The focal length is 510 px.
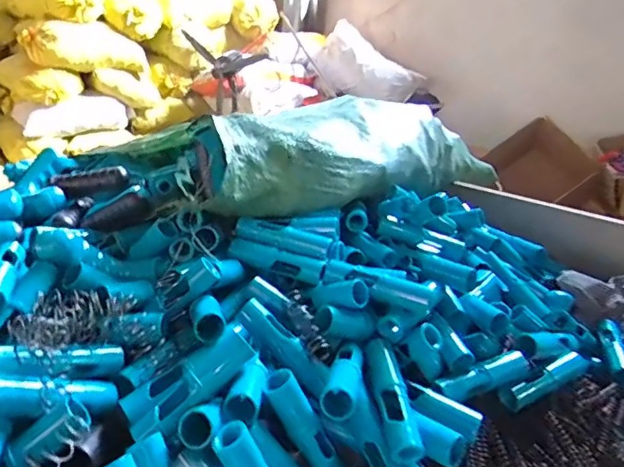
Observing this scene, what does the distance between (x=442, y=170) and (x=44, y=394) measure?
2.744 ft

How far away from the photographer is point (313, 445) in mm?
477

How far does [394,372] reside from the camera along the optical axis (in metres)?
0.52

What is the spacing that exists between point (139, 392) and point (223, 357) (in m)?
0.08

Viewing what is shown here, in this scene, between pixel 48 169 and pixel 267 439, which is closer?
pixel 267 439

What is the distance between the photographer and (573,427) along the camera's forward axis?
0.59 m

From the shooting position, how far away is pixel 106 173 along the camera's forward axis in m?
0.68

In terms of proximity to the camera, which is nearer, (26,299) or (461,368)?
(26,299)

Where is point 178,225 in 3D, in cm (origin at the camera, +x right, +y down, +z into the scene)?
(-15.7, -1.0, 59.5)

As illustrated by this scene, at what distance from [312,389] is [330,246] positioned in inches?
6.61

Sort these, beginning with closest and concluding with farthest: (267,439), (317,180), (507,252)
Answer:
(267,439) < (317,180) < (507,252)

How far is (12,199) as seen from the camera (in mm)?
617

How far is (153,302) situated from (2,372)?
0.523ft

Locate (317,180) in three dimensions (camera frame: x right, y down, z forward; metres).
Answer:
(0.007, -0.070, 0.661)

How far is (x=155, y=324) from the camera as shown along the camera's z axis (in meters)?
0.50

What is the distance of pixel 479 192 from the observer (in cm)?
109.3

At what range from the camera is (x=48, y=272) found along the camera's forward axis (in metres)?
0.52

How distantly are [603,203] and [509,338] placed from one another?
6.874 feet

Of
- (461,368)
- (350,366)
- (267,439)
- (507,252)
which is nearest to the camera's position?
(267,439)

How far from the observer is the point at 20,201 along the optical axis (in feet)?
2.05

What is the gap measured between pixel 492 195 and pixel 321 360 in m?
0.70

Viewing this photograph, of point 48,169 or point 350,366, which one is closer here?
point 350,366

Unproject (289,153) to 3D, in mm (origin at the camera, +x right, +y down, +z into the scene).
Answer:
(-29, -104, 647)
